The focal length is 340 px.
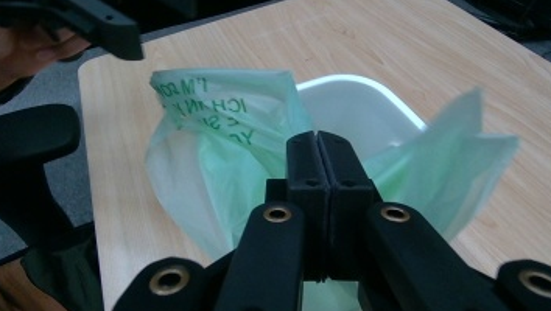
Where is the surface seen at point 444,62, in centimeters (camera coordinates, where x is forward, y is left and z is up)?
(46.1, -23.5, 12.9)

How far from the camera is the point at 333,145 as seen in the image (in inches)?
4.30

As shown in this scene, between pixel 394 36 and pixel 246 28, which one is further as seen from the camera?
pixel 246 28

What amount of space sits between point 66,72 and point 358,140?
1.672m

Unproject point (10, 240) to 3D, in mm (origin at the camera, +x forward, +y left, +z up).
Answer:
(1054, 816, -261)

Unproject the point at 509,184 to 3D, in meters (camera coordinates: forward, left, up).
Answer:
(0.339, -0.239, -0.029)

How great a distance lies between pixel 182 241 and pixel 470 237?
0.889 feet

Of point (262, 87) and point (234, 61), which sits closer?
point (262, 87)

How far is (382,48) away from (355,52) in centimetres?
4.0

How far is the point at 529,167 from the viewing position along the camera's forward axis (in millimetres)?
349

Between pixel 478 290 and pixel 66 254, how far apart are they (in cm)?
44.5

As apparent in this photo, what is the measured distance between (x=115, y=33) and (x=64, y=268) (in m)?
0.322

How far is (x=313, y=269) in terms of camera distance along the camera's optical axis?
84mm

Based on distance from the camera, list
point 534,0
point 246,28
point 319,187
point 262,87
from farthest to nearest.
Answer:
1. point 534,0
2. point 246,28
3. point 262,87
4. point 319,187

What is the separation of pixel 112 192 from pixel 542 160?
46.4 cm

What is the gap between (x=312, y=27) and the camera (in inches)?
21.24

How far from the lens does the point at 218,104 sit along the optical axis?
0.169 metres

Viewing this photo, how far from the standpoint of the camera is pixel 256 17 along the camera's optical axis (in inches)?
22.42

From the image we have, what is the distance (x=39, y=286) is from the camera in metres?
0.340

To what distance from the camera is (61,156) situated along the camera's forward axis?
0.417 meters

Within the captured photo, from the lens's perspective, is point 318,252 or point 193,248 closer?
point 318,252

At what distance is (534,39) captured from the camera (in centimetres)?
142.2

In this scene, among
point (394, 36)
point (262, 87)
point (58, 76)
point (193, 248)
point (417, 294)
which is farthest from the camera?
point (58, 76)
